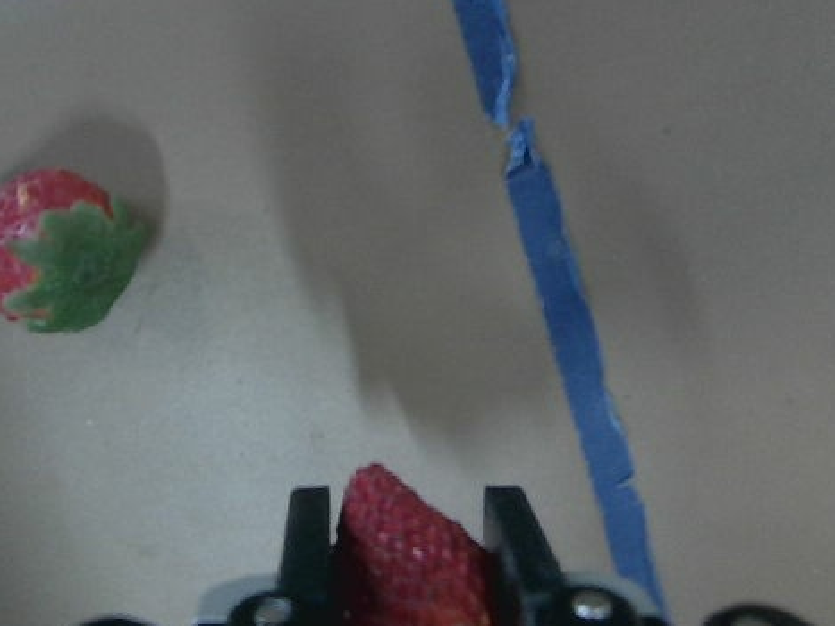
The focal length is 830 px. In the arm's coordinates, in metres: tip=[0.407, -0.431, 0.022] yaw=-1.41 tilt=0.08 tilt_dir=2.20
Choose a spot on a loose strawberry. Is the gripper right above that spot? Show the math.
Loose strawberry: at (49, 253)
Where the gripper would land: (407, 539)
Gap right in the picture ≈ -0.065 m
Gap up in the picture ≈ 0.058 m
Picture right, in the arm's axes = (cos(yaw), sin(yaw)) = (cos(-1.41), sin(-1.41)) = (0.160, -0.987)
Picture up, in the arm's axes = (-sin(yaw), cos(yaw)) = (0.987, 0.160)
Move = gap right · picture right + gap up · picture up = -0.065 · (0.160, -0.987) + 0.058 · (0.987, 0.160) = (0.047, 0.073) m
Target = tip + move = (0.407, -0.431) + (0.047, 0.073) = (0.454, -0.358) m
Distance to move = √(0.047² + 0.073²) = 0.087 m
Lined up (within 0.02 m)? 0.087 ≥ 0.02, so no
